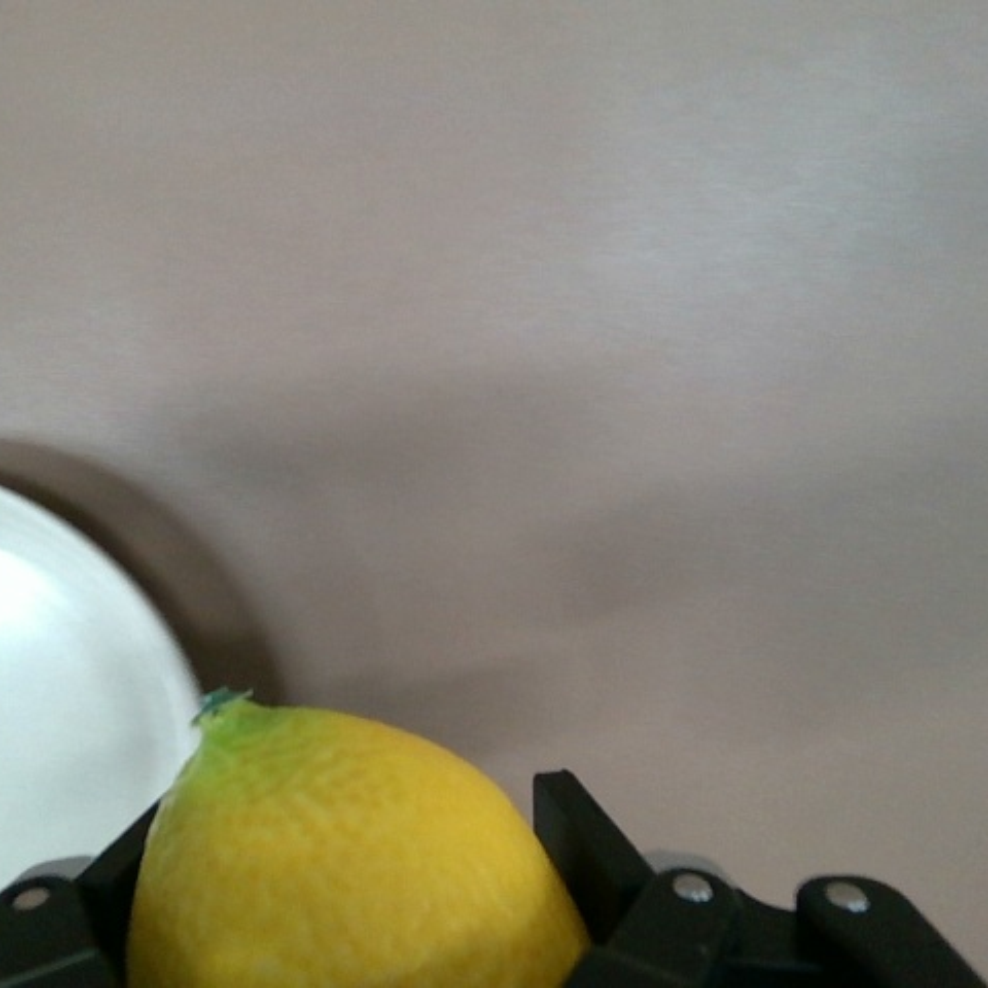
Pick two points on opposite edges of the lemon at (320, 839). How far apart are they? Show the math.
Actual size ≈ 5.8 cm
Edge pixels: (149, 839), (536, 839)
Size in pixels = 536 − 149 = 387 px
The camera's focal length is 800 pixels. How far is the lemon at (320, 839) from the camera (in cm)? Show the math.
Distance from the camera = focal length × actual size / size in pixels = 800 × 5.8 / 387 = 12.0 cm
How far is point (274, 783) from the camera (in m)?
0.119
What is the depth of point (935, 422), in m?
0.239
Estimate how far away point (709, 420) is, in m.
0.246
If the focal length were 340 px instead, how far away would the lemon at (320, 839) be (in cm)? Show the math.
Distance from the camera = focal length × actual size / size in pixels = 340 × 5.8 / 387 = 5.1 cm
